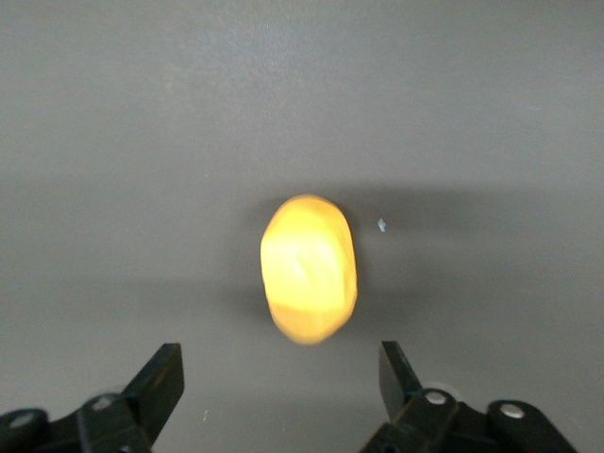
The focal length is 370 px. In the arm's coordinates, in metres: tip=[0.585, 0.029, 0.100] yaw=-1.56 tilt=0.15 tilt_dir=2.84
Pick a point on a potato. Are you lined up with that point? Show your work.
Potato: at (309, 268)
Spot straight below the gripper: (292, 311)
Gap right in the picture ~ 0.010 m
Gap up in the picture ~ 0.027 m
Picture right, in the arm's axes = (cos(yaw), sin(yaw)) = (cos(-1.56), sin(-1.56)) = (0.011, -1.000)
Picture up, in the arm's axes = (-sin(yaw), cos(yaw)) = (1.000, 0.011)
Move = gap right * picture right + gap up * picture up = 0.010 * (0.011, -1.000) + 0.027 * (1.000, 0.011) = (0.027, -0.010) m
Goal = tip + move = (0.585, 0.029) + (0.027, -0.010) = (0.612, 0.019) m
Distance to move = sqrt(0.027**2 + (-0.010)**2) = 0.029 m
Lined up (within 0.02 m)? 0.029 >= 0.02, so no
